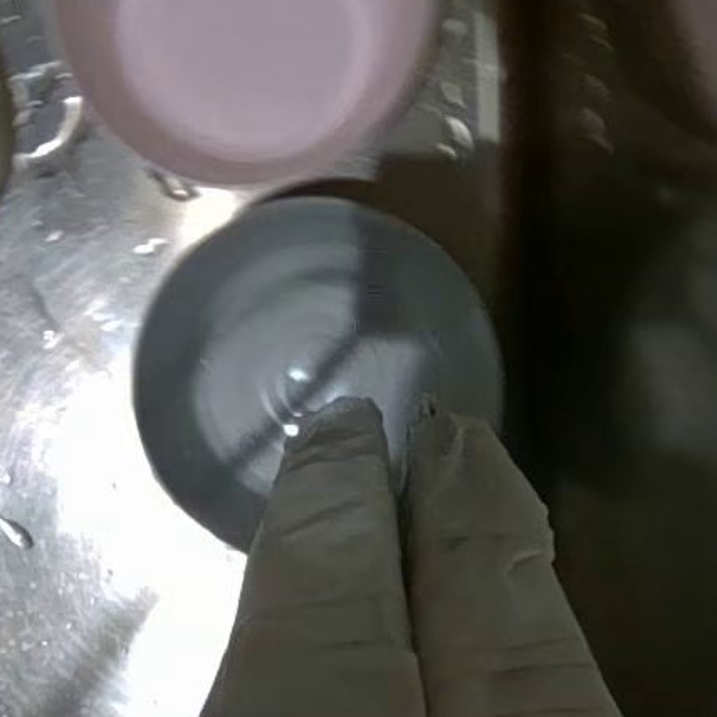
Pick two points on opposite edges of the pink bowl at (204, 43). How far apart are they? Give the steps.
Actual size: about 12.6 cm
Opposite edges: (61, 43), (430, 43)
Apparent size = 430 - 61 = 369 px
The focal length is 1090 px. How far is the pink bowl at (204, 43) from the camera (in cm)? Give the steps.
Distance from the camera = focal length * actual size / apparent size = 1090 * 12.6 / 369 = 37.2 cm
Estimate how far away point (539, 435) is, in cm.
37.4
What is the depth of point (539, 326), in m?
0.370
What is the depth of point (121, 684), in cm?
42.4
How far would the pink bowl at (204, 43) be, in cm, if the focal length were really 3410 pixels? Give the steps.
Distance from the camera = focal length * actual size / apparent size = 3410 * 12.6 / 369 = 116.4 cm
